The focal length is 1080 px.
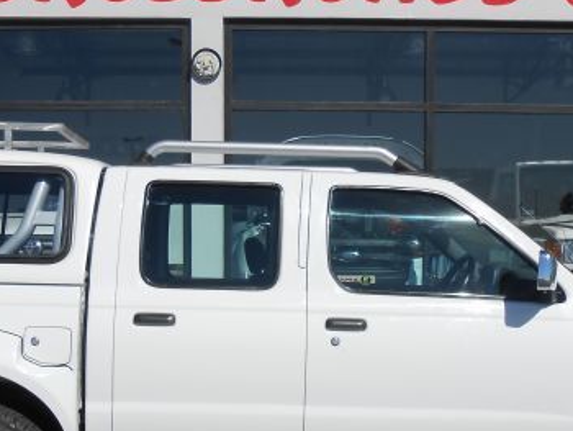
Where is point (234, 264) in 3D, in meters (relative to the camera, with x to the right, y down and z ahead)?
(-0.24, 0.23, 4.96)

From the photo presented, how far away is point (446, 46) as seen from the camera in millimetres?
10071

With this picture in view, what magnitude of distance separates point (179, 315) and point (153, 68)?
558cm

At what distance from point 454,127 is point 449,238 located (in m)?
5.25

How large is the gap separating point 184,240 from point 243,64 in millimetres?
5232

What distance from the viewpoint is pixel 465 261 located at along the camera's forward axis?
16.4 ft

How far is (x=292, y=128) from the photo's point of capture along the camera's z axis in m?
10.0

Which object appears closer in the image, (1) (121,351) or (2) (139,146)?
(1) (121,351)

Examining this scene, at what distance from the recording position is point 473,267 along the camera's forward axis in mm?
4958

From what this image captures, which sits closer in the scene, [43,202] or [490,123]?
[43,202]

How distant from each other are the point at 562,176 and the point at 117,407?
651cm

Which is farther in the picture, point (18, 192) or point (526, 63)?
point (526, 63)

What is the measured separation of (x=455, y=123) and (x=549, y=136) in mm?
910

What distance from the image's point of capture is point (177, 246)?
4.99m

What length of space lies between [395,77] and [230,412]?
587 centimetres

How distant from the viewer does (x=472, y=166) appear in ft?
33.3

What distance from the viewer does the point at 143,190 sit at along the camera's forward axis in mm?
5001

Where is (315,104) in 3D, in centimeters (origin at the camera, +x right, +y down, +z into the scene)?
(26, -101, 995)

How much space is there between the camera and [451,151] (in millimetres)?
10127

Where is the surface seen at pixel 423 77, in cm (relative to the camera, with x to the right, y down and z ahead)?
(125, -125, 1004)

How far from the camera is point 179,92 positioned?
996cm
